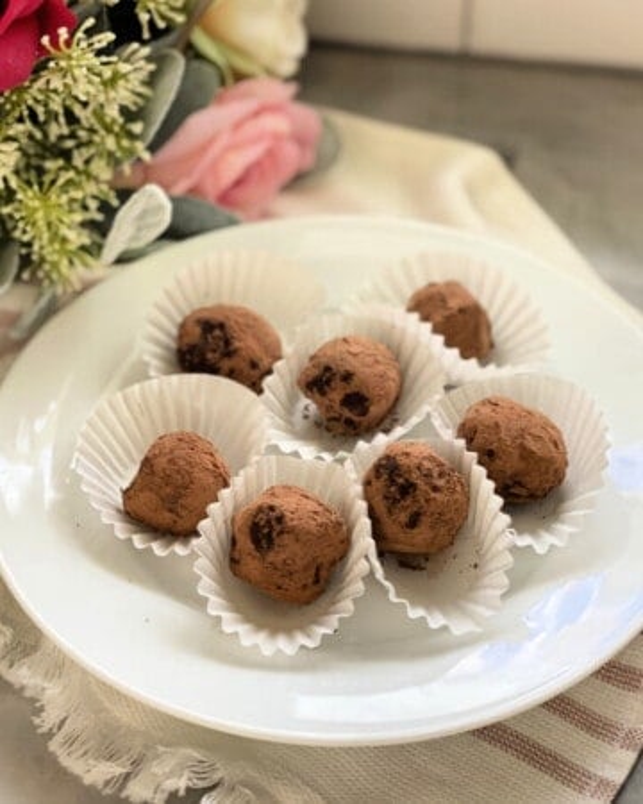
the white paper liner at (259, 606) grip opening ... 0.049 m
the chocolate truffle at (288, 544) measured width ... 0.028 m
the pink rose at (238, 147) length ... 0.065 m
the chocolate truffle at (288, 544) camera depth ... 0.498 m
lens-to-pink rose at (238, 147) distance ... 0.647 m
